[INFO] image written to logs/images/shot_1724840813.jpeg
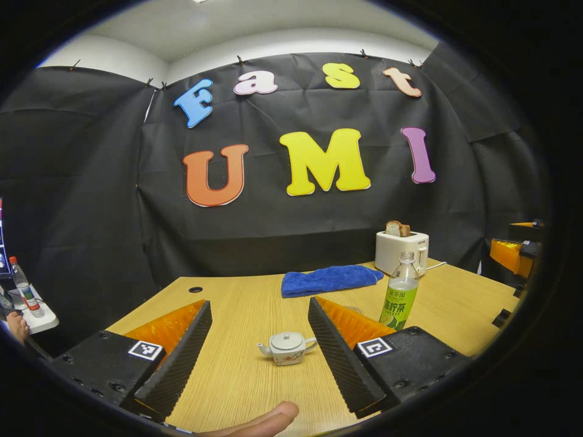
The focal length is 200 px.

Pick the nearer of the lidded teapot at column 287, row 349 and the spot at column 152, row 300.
Should be the lidded teapot at column 287, row 349.
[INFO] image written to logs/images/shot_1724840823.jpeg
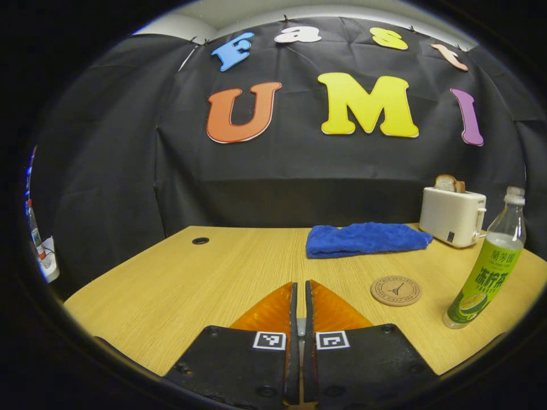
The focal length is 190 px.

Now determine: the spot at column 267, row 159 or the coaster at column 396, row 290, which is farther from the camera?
the spot at column 267, row 159
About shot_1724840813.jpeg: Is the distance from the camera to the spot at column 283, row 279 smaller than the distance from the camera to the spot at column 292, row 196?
Yep.
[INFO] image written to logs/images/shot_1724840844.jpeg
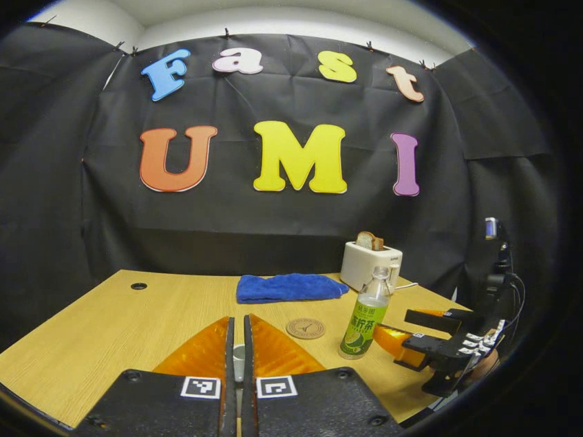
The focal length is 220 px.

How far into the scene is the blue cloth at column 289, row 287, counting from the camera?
It's about 59.8cm away.
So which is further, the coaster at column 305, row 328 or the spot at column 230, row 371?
Probably the coaster at column 305, row 328.
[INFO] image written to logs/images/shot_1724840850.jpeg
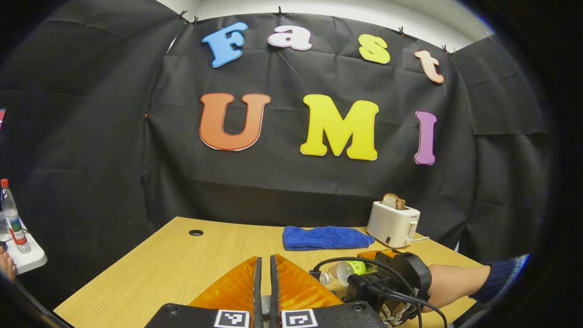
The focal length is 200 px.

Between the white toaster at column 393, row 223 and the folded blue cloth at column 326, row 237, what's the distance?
Close to 25.1cm.
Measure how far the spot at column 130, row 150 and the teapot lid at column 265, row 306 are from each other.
Approximately 84.4cm.
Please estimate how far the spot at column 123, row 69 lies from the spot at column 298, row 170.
The distance is about 91.4cm.
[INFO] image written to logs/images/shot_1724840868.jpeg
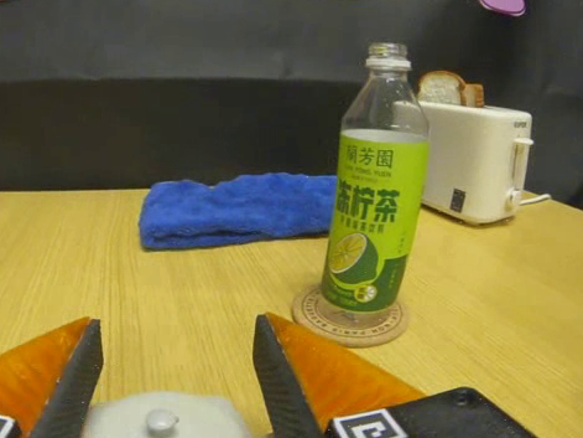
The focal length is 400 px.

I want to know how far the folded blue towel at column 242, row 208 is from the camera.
I'd say 40.5cm.
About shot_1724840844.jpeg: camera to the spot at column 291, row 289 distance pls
The camera is 58.5cm from the spot at column 291, row 289.
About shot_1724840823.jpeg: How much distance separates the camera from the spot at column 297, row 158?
54.2cm from the camera.
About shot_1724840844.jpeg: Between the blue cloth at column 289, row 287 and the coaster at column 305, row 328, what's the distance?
Close to 18.8cm.
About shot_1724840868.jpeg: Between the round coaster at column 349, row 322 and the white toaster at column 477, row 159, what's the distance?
Estimated: 29.6cm.
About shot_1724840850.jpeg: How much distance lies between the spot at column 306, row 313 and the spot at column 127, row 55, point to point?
roughly 102.6cm
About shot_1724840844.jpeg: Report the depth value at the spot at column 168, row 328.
Roughly 33.9cm.
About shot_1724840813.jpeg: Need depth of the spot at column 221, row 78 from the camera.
Roughly 78.7cm.
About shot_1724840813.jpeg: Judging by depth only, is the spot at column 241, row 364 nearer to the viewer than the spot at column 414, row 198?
Yep.
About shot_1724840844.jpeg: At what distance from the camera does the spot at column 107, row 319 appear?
It's roughly 29.0cm from the lens.
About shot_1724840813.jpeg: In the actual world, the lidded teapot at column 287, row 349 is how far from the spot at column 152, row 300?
About 47.8cm apart.
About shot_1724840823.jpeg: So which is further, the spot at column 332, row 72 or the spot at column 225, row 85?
The spot at column 225, row 85 is farther.
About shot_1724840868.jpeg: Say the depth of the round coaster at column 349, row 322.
The round coaster at column 349, row 322 sits about 26.3cm away.
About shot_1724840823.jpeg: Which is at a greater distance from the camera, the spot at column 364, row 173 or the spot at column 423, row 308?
That would be the spot at column 364, row 173.
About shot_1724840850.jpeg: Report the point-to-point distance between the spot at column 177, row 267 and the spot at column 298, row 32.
125.8cm or so.
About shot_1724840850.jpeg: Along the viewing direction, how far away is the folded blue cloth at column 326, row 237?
About 60.7cm from the camera.
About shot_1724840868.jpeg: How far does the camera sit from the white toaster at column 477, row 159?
Close to 43.7cm.
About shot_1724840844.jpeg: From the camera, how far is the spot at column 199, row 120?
It's 71.6cm away.
